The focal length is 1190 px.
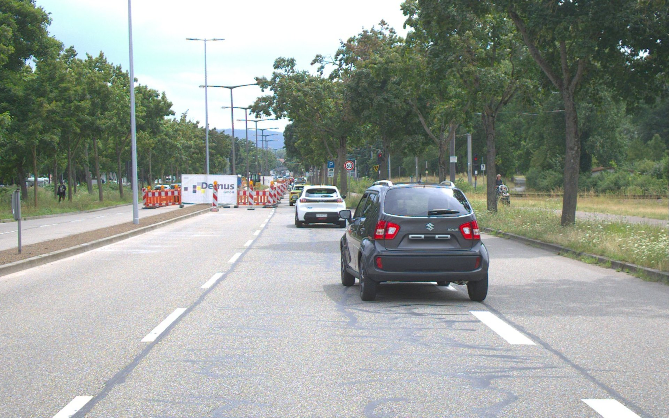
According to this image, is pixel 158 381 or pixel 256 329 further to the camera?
pixel 256 329

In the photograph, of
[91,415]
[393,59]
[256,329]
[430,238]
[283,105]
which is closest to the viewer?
[91,415]

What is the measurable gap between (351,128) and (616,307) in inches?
2516

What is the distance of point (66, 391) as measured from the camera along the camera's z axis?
8.72 metres

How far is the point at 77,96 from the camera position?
219 feet

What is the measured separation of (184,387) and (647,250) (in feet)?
47.5

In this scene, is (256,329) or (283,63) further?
(283,63)

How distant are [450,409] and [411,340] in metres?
3.54

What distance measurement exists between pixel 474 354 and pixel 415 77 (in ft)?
144

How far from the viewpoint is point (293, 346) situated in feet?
36.9

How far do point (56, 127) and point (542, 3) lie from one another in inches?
1629

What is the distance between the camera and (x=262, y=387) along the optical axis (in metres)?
8.96

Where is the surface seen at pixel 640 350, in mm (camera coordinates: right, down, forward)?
(2921, 1372, 11301)

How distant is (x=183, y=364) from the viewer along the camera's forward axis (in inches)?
397

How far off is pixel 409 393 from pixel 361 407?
1.87ft

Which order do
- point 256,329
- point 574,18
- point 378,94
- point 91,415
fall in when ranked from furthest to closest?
1. point 378,94
2. point 574,18
3. point 256,329
4. point 91,415

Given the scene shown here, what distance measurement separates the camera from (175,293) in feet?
54.6

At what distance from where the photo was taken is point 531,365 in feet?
33.5

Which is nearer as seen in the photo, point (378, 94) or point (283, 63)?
point (378, 94)

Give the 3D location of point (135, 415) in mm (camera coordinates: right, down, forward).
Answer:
(-1287, 1368, 7805)

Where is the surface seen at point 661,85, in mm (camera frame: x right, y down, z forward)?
(8744, -3143, 31727)

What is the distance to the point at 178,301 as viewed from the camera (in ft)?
51.0

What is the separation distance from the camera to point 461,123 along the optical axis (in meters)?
56.5
